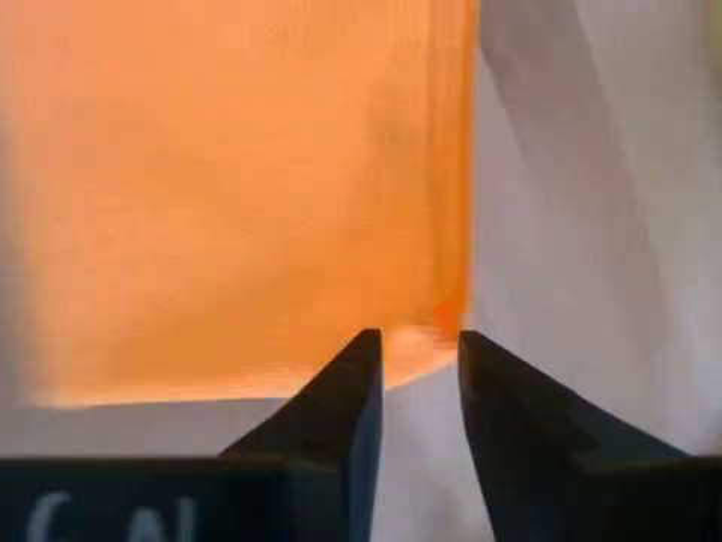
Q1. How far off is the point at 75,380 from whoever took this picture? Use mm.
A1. Approximately 175 mm.

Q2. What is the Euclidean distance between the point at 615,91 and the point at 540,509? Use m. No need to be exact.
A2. 0.20 m or so.

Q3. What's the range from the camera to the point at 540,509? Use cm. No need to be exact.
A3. Maybe 7 cm.

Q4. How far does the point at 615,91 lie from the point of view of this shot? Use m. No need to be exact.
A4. Roughly 0.21 m from the viewpoint.

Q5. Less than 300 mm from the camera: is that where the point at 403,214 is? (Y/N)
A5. Y

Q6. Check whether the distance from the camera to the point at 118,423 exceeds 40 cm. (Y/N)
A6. N

